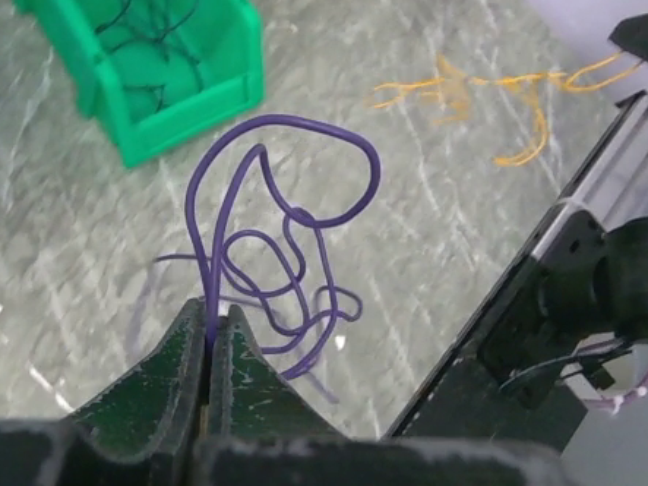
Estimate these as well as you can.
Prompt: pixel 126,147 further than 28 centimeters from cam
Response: Yes.

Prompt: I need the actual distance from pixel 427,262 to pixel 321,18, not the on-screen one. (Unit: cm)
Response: Roughly 23.0 centimeters.

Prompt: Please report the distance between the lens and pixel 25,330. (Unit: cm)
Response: Roughly 38.0 centimeters.

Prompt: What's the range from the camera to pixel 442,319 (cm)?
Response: Roughly 53.3 centimeters.

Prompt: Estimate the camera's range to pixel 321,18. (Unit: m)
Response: Roughly 0.553 meters.

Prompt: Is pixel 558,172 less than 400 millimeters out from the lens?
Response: No.

